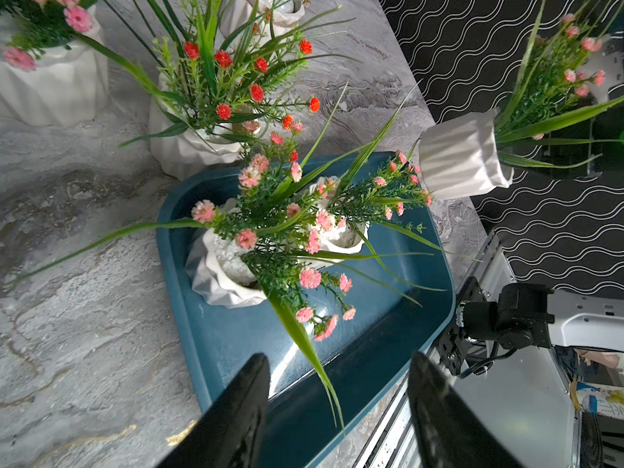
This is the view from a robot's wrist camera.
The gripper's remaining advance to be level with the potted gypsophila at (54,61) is 5.5in.
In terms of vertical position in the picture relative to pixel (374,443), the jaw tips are further up.
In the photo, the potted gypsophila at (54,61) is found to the left of the gripper.
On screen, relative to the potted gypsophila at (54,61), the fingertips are lower.
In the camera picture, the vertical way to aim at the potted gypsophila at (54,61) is up.
